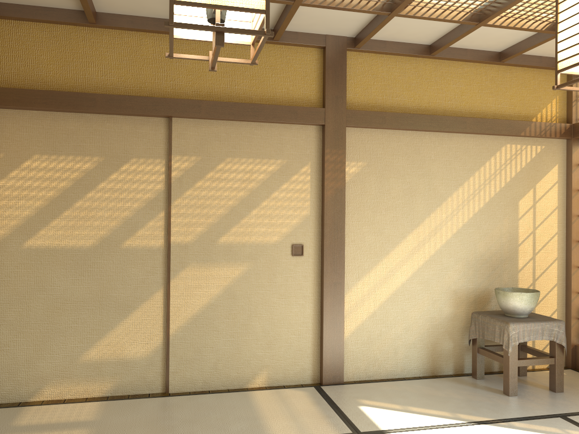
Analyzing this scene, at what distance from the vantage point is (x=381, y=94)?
4483 mm

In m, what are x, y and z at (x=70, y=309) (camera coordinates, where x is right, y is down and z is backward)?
(-1.70, 0.72, -3.90)

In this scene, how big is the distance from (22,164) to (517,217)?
4346 mm

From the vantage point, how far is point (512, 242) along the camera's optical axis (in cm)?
478

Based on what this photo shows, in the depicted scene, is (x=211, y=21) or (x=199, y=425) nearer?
(x=211, y=21)

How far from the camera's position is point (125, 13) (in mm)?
3890

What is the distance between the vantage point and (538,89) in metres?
4.85

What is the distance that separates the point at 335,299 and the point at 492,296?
5.19 ft

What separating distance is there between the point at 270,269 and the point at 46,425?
1962mm

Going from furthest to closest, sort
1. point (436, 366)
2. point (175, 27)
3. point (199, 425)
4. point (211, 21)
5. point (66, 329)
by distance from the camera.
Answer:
point (436, 366), point (66, 329), point (199, 425), point (211, 21), point (175, 27)

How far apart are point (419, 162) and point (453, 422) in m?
2.21

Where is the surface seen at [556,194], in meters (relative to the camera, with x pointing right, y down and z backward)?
(2.61, -0.22, -4.90)

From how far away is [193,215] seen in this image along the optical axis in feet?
13.5

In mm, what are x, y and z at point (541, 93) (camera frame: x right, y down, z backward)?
(2442, -1198, -4861)

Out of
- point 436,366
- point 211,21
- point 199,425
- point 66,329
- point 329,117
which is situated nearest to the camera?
point 211,21

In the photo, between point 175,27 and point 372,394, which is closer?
point 175,27

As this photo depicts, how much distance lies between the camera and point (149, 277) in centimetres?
404

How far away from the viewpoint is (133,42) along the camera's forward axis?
400 cm

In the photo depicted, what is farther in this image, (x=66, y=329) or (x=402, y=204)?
(x=402, y=204)

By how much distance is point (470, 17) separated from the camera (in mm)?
3773

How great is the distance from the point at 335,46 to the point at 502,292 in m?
2.54

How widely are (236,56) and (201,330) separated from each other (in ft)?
7.51

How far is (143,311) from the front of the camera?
4.03 m
